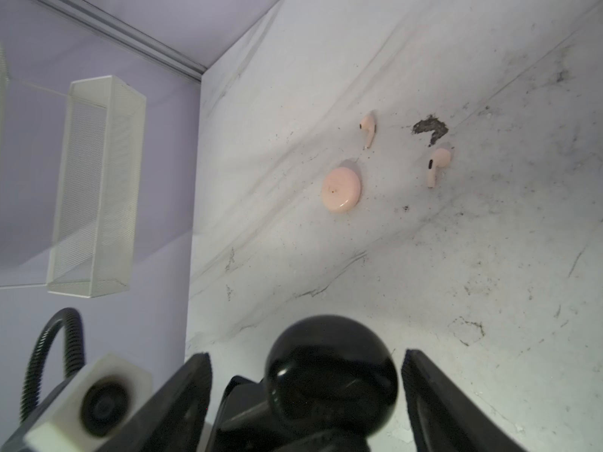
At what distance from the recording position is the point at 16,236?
41.9 cm

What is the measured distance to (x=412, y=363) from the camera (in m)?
0.09

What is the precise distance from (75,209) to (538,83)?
656 mm

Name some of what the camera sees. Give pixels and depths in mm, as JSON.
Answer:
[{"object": "pale pink round puck-like case", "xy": [340, 189], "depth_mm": 281}, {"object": "dark stain", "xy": [431, 125], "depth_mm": 236}]

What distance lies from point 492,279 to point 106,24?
757 mm

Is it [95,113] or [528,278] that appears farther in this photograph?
[95,113]

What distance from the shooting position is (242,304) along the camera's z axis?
43.3 centimetres

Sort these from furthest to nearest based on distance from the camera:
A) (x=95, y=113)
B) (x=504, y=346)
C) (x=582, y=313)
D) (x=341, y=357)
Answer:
(x=95, y=113)
(x=504, y=346)
(x=582, y=313)
(x=341, y=357)

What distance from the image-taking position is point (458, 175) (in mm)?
218

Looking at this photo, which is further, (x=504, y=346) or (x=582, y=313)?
(x=504, y=346)

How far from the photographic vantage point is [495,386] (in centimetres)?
19.3

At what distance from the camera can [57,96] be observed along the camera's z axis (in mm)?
456

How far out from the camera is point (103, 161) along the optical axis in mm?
384

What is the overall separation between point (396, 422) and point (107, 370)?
246mm

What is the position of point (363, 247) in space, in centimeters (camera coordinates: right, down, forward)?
(6.8, 2.1, 27.9)

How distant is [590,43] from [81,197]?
67.6 cm

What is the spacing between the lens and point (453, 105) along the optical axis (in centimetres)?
22.4

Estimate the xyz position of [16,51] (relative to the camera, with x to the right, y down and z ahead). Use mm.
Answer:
(-491, -279, 432)
